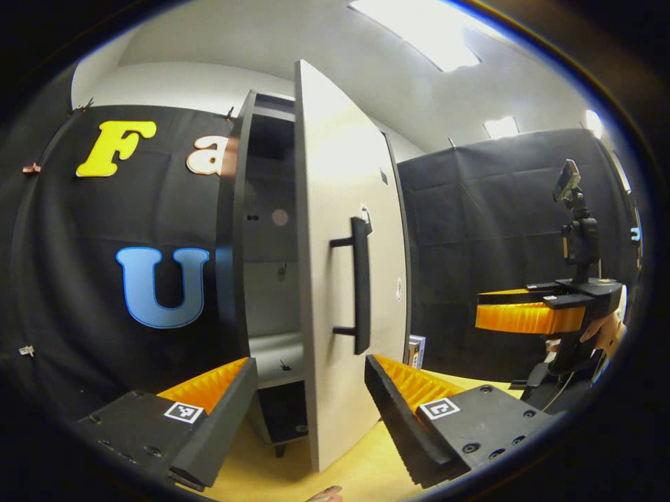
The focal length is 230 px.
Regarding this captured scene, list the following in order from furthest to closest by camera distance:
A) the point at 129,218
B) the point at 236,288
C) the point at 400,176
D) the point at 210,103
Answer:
the point at 400,176
the point at 210,103
the point at 129,218
the point at 236,288

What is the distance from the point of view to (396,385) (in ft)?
0.32

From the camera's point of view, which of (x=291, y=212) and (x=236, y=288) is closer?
(x=236, y=288)

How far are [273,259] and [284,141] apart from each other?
0.38 m

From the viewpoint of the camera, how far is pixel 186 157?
0.64m

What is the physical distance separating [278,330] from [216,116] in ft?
3.51

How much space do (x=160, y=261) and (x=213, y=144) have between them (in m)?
0.58

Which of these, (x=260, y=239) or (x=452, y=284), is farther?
(x=452, y=284)

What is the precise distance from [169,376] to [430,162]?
182.1cm

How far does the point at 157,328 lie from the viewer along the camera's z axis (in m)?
0.50

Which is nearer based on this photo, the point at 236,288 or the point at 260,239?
the point at 236,288

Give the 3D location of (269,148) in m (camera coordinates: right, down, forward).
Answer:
(-0.182, -0.340, 0.566)

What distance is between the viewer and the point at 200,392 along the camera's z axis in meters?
0.08

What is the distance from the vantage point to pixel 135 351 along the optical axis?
42.4 centimetres

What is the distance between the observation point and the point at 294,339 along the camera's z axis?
557mm

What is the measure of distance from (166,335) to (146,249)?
32.5 centimetres

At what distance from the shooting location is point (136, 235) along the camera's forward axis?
492mm

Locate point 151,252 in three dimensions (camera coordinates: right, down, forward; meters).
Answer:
(-0.567, 0.004, 0.522)

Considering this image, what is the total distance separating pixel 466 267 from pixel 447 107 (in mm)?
1565

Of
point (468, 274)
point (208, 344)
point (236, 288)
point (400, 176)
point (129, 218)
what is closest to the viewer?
point (236, 288)

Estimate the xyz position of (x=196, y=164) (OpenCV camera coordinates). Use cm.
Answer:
(-51.5, -38.4, 67.1)

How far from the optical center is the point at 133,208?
49.1 centimetres

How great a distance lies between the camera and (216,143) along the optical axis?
2.421ft
